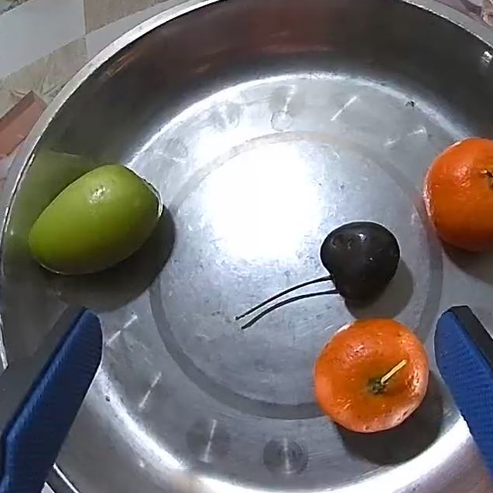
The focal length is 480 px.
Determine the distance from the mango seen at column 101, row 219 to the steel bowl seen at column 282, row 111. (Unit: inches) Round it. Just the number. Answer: 4
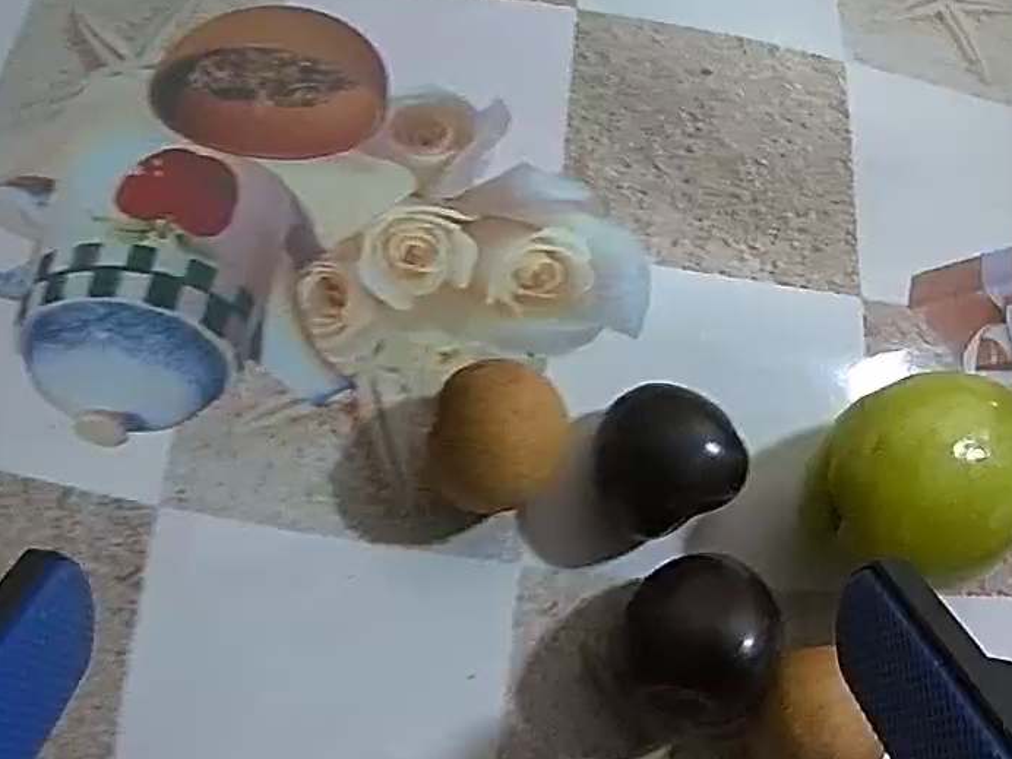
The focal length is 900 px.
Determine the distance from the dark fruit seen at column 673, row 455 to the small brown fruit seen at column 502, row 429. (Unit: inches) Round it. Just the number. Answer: 1
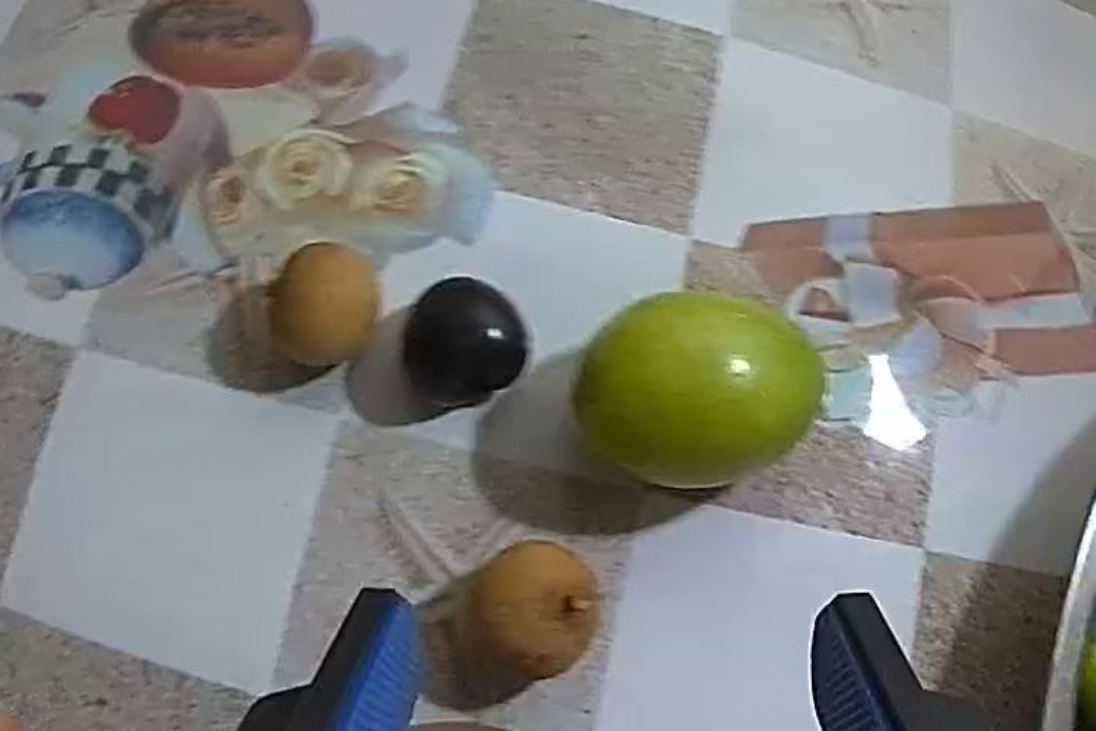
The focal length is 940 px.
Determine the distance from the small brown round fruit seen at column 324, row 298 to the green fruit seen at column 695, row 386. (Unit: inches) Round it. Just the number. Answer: 3
